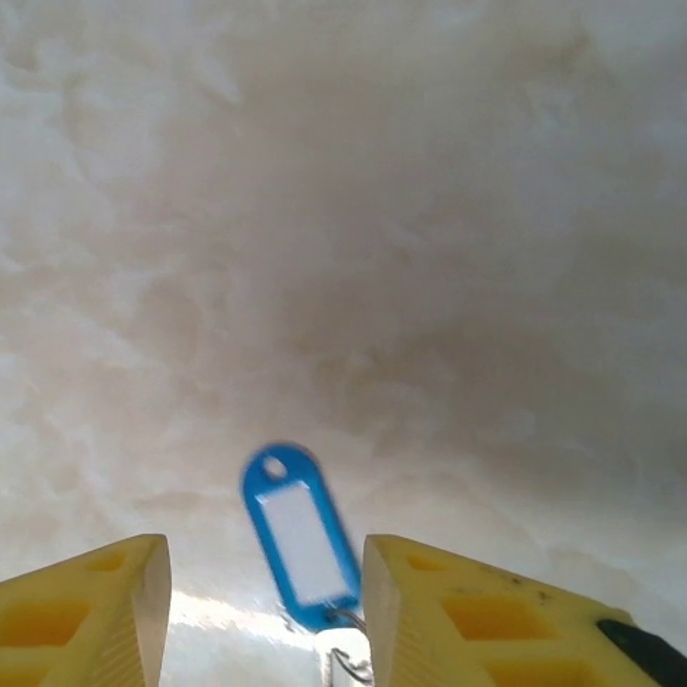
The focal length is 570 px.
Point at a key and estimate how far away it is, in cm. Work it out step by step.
Pixel: (299, 537)
Edges: (277, 581), (353, 552)
Size in the image = √((353 − 277)² + (581 − 552)²) = 81 px
True size ≈ 2.2 cm
Depth = focal length × true size / size in the image = 570 × 2.2 / 81 = 15.5 cm
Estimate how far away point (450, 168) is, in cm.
13.6
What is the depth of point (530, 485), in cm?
13.1
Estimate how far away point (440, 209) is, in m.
0.137
